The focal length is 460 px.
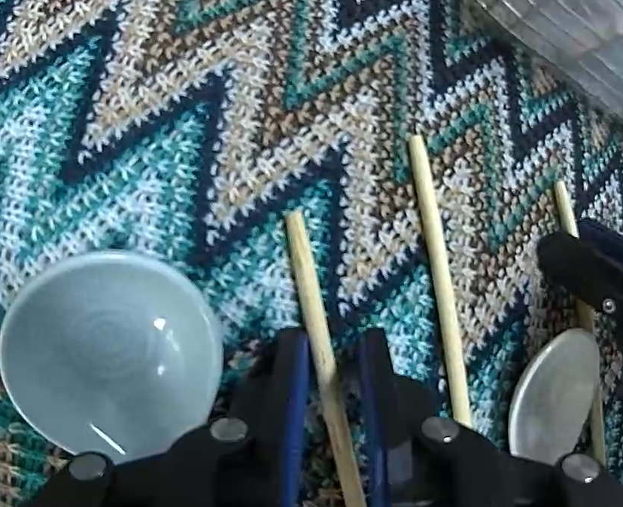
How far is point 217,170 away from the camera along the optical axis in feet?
0.40

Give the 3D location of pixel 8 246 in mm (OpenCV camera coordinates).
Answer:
(-77, 0, 100)

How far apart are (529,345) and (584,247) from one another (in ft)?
0.13

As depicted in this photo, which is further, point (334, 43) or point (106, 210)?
point (334, 43)

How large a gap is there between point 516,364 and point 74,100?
6.43 inches

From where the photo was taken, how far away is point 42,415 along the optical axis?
0.282ft

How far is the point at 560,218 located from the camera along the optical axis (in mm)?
165

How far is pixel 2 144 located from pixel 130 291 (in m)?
0.06

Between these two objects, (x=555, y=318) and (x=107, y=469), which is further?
(x=555, y=318)

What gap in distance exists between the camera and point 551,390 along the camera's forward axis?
137 millimetres

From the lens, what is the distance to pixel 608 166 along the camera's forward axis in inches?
7.20

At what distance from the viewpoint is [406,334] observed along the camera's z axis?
0.443 feet

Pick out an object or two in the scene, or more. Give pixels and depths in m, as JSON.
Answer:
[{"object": "light blue ceramic spoon", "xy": [107, 353], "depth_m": 0.092}, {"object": "zigzag knitted mat", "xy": [160, 29], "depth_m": 0.119}]

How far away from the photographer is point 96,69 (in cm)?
11.2

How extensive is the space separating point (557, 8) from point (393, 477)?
0.17 meters

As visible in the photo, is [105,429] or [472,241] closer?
[105,429]

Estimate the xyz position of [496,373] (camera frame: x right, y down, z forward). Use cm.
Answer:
(6.3, 4.2, 14.5)

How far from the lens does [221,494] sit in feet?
0.22
